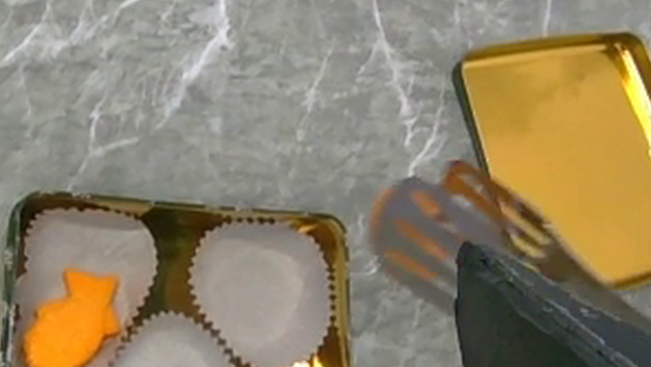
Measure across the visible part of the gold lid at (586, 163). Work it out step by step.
Physical size ≈ 17.9 cm
Opposite edges: (538, 41), (635, 283)
Size in pixels = √((635 − 538)² + (283 − 41)²) = 261 px
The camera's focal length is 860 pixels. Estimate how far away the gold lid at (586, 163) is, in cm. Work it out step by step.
Depth = focal length × physical size / size in pixels = 860 × 17.9 / 261 = 59.0 cm
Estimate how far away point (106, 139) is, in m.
0.48
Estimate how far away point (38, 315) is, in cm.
41.5
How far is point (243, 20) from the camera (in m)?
0.53
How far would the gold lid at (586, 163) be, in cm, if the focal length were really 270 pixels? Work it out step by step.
Depth = focal length × physical size / size in pixels = 270 × 17.9 / 261 = 18.5 cm
